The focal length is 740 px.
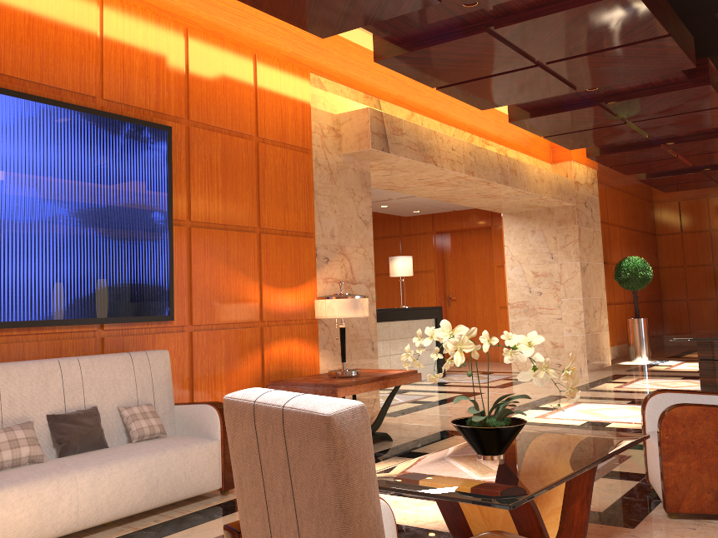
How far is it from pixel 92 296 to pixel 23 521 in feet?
5.22

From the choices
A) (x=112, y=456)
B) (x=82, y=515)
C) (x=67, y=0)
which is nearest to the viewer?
(x=82, y=515)

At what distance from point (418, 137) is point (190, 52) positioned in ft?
10.1

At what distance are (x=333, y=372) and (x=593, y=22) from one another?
3.42m

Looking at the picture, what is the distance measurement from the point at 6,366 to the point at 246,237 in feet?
7.93

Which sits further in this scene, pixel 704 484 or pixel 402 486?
pixel 704 484

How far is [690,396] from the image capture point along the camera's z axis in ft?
15.0

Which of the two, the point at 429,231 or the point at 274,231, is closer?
the point at 274,231

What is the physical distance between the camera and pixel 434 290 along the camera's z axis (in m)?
15.3

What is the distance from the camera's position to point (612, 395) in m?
9.20

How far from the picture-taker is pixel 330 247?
7.21 metres

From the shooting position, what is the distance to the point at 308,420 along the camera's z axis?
1725mm

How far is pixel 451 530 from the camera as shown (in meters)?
3.35

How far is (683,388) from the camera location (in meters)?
9.62

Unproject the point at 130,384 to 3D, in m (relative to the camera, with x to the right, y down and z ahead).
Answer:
(-1.47, 0.74, 4.76)

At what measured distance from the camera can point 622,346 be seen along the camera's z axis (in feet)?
49.9

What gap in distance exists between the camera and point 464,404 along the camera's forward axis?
8.82m

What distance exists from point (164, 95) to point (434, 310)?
7293mm

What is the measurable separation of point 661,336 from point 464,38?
14175mm

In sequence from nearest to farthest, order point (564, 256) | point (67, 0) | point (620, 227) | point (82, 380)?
point (82, 380)
point (67, 0)
point (564, 256)
point (620, 227)

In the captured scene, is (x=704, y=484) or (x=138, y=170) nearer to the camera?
(x=704, y=484)

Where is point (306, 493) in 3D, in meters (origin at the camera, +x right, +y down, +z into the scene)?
(-0.12, 0.53, 1.77)

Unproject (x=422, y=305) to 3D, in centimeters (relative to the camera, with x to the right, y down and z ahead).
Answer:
(131, 75, 1545)
